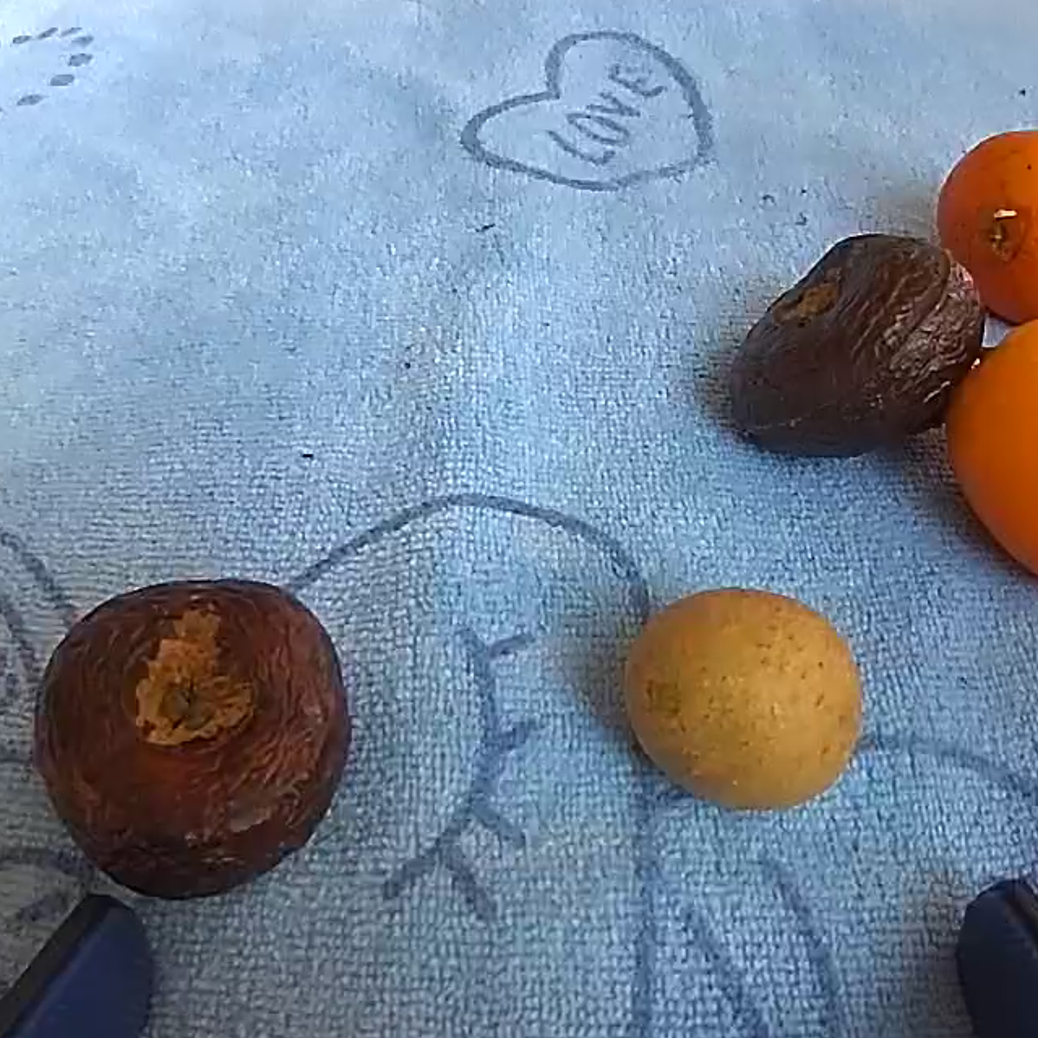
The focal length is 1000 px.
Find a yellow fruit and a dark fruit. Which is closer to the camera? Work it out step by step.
Yellow fruit: pixel (745, 696), depth ≈ 10.7 cm
Dark fruit: pixel (858, 344), depth ≈ 13.4 cm
Compare the depths: 10.7 < 13.4
Answer: yellow fruit
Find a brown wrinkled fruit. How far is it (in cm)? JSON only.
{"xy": [193, 737], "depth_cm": 10.4}
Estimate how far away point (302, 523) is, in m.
0.146
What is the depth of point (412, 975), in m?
0.105
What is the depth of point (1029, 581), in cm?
13.8
